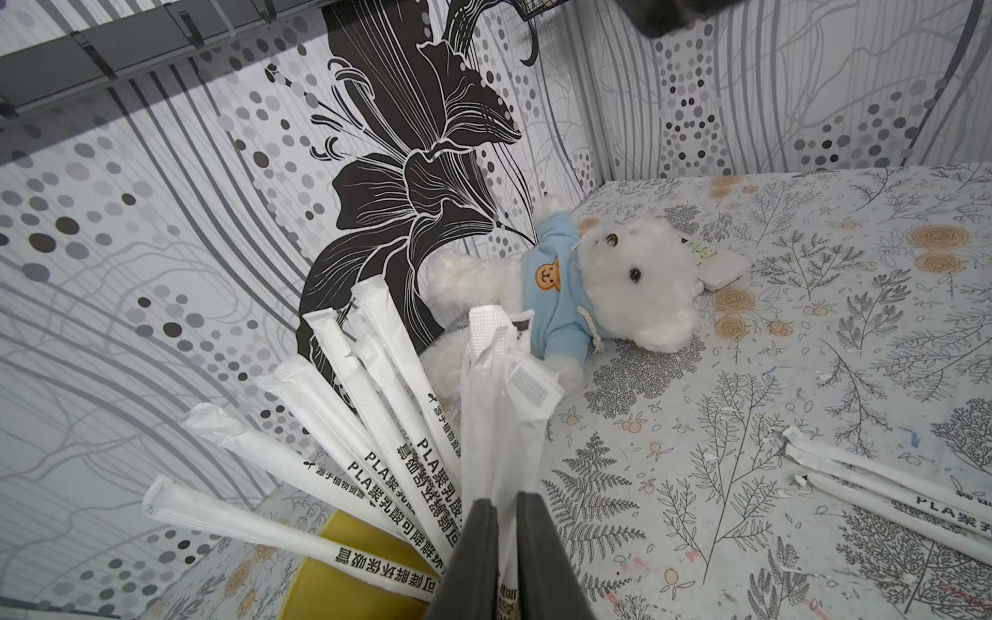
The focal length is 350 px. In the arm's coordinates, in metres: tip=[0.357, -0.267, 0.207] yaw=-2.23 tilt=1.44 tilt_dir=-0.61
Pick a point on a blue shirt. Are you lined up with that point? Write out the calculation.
Blue shirt: at (553, 278)
Going straight down, the gripper lands at: (502, 509)
Gap right in the picture ~ 0.020 m
Gap up in the picture ~ 0.280 m
Picture right, in the arm's axes = (cos(yaw), sin(yaw)) = (cos(-2.23), sin(-2.23)) = (-0.612, -0.790)
Picture up, in the arm's axes = (-sin(yaw), cos(yaw)) = (0.790, -0.612)
Move = gap right * picture right + gap up * picture up = 0.020 * (-0.612, -0.790) + 0.280 * (0.790, -0.612) = (0.209, -0.187) m
New position = tip + move = (0.357, -0.267) + (0.209, -0.187) = (0.566, -0.454) m
Distance to move = sqrt(0.209**2 + (-0.187)**2) = 0.280 m
Lined up (within 0.02 m)? 0.280 >= 0.02, so no
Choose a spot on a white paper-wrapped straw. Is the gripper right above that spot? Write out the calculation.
White paper-wrapped straw: at (208, 420)
Going straight down, the gripper lands at: (502, 509)
Gap right in the picture ~ -0.135 m
Gap up in the picture ~ 0.053 m
Picture right, in the arm's axes = (cos(yaw), sin(yaw)) = (cos(-2.23), sin(-2.23)) = (-0.612, -0.790)
Picture up, in the arm's axes = (-sin(yaw), cos(yaw)) = (0.790, -0.612)
Move = gap right * picture right + gap up * picture up = -0.135 * (-0.612, -0.790) + 0.053 * (0.790, -0.612) = (0.124, 0.074) m
New position = tip + move = (0.357, -0.267) + (0.124, 0.074) = (0.481, -0.193) m
Distance to move = sqrt(0.124**2 + 0.074**2) = 0.144 m
Lined up (within 0.02 m)? 0.144 >= 0.02, so no
